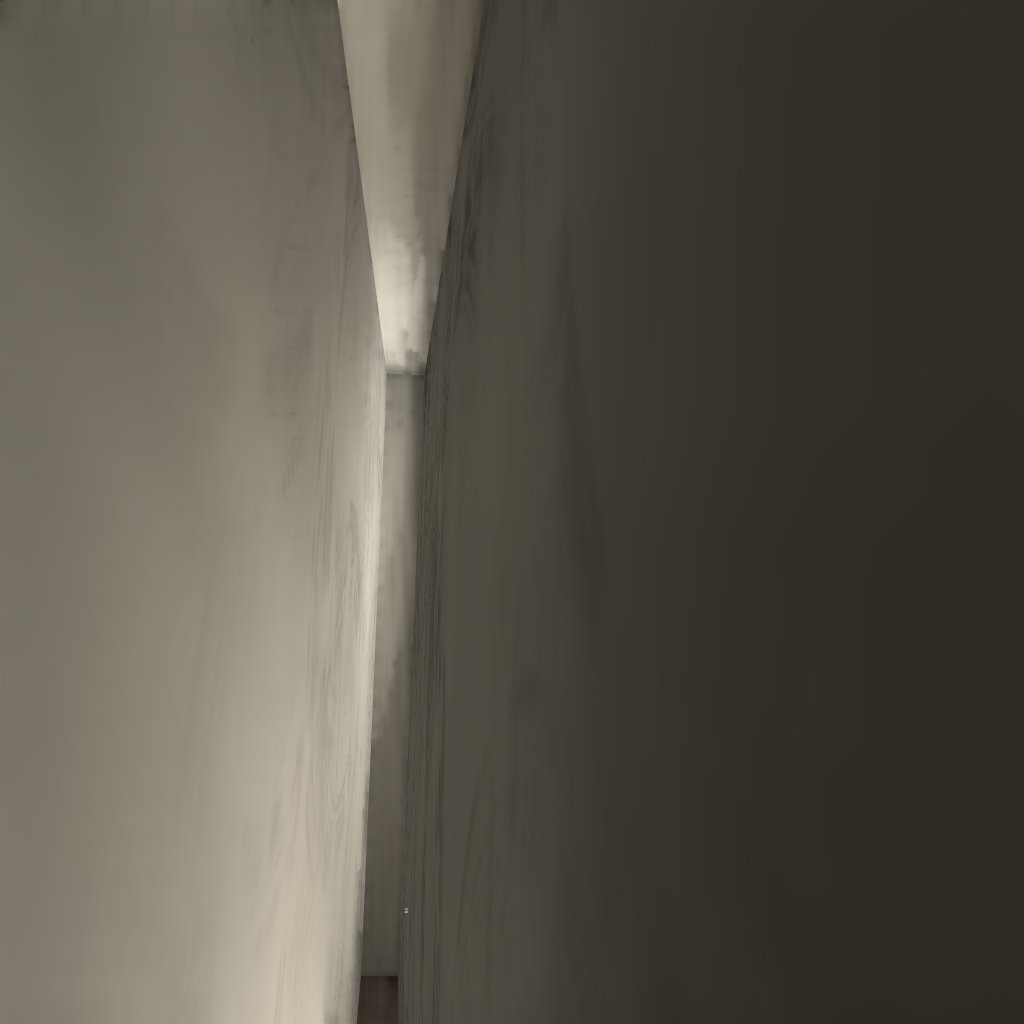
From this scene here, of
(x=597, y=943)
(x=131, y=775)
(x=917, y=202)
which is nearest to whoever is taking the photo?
(x=917, y=202)

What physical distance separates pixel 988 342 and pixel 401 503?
391.0 centimetres

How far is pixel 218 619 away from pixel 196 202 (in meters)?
0.215

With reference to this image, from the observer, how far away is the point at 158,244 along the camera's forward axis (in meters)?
0.349

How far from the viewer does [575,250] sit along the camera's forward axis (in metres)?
0.366

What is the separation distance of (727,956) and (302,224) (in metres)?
0.733

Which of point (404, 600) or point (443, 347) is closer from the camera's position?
point (443, 347)

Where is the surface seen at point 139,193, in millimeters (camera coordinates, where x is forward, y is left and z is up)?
(322, 130, 111)

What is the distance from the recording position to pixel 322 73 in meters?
0.894

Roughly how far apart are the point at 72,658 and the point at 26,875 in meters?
0.061

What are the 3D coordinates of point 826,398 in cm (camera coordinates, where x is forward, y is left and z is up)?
(14.1, -4.8, 1.7)

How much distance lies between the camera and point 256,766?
0.658 metres

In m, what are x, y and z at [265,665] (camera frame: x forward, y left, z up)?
(0.681, 0.182, -0.113)

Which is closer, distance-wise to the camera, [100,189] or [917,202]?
[917,202]

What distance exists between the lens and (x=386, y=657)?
3.976 meters

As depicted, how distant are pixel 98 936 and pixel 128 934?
0.040m

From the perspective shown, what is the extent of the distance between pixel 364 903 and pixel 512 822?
386.7cm

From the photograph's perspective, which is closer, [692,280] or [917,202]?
[917,202]

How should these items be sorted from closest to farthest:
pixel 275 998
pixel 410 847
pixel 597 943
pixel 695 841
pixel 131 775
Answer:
pixel 695 841, pixel 597 943, pixel 131 775, pixel 275 998, pixel 410 847

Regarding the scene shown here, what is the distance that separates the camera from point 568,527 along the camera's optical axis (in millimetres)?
355

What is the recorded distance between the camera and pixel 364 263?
5.893 feet

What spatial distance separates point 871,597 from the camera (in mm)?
125

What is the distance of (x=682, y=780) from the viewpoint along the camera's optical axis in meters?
0.202
